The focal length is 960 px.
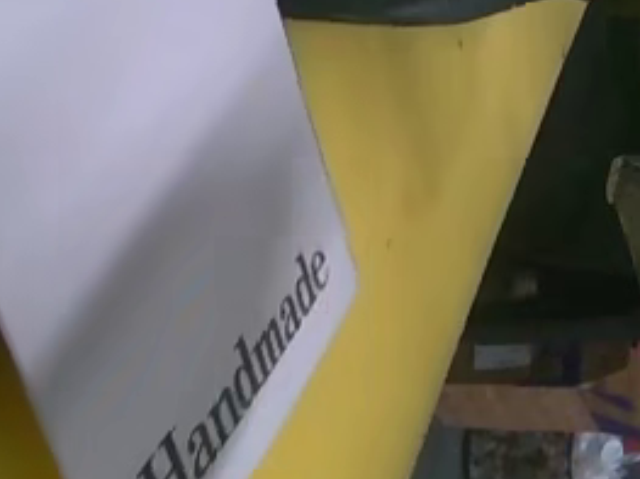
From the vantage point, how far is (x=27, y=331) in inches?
3.04

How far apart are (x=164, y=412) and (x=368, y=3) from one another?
0.07 m

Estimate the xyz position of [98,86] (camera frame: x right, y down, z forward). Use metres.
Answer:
(-0.021, -0.014, 0.088)

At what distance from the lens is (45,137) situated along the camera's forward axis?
8.1 centimetres

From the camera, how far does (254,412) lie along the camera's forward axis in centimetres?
11.1

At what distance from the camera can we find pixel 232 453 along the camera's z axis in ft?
0.35

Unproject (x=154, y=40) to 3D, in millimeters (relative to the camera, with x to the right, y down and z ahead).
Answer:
(-17, -20, 97)

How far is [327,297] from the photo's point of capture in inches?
5.04

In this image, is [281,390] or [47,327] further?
[281,390]

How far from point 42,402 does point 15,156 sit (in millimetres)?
20

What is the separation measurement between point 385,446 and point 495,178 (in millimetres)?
89

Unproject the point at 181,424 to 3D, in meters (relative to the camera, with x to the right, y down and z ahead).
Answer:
(-0.014, 0.018, 0.098)

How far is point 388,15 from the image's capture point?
14.4cm

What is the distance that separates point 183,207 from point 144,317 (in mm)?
13

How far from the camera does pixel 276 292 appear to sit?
0.384 ft

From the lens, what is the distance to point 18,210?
7.7cm

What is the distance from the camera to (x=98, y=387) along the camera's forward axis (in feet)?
0.28
